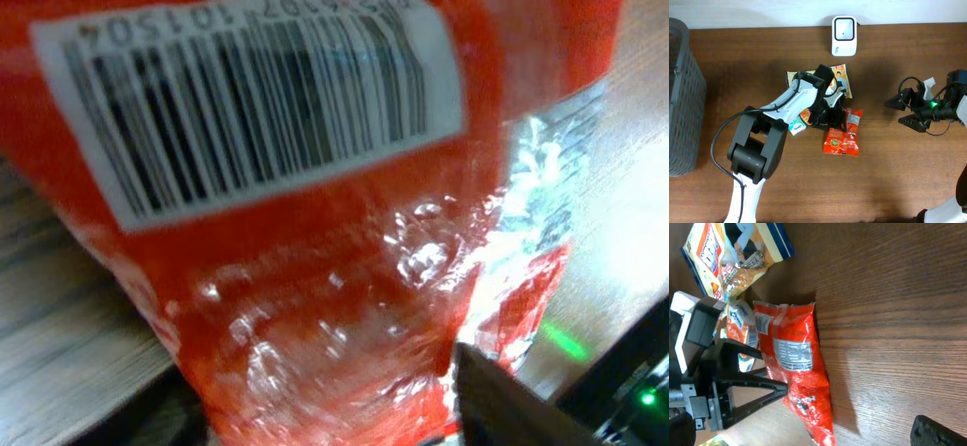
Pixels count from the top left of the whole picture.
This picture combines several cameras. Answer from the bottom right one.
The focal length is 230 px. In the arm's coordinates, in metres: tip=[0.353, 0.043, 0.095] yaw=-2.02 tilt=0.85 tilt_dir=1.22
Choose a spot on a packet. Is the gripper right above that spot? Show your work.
Packet: at (798, 371)
Going straight down, the gripper lands at: (918, 345)
Gap right in the picture ≈ -0.096 m
Gap up in the picture ≈ -0.062 m
Picture right, in the arm's axes = (cos(yaw), sin(yaw)) = (cos(-2.02), sin(-2.02)) = (-0.434, -0.901)
Picture up, in the arm's axes = (-sin(yaw), cos(yaw)) = (0.901, -0.434)
Move = gap right × picture right + gap up × picture up = -0.096 × (-0.434, -0.901) + (-0.062) × (0.901, -0.434) = (-0.014, 0.113) m
Goal = tip + move = (0.353, 0.043) + (-0.014, 0.113) = (0.339, 0.156) m
Distance to move = √((-0.014)² + 0.113²) = 0.114 m
Lined up (within 0.02 m)? 0.114 ≥ 0.02, so no
